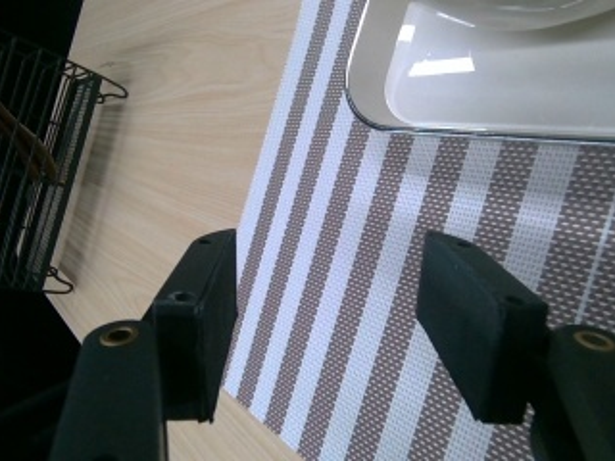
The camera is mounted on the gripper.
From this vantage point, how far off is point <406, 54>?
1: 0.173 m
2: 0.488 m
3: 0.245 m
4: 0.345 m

1: 0.173 m

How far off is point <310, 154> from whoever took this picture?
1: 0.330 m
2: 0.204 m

2: 0.204 m

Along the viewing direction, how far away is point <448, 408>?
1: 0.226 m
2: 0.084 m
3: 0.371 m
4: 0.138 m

4: 0.138 m

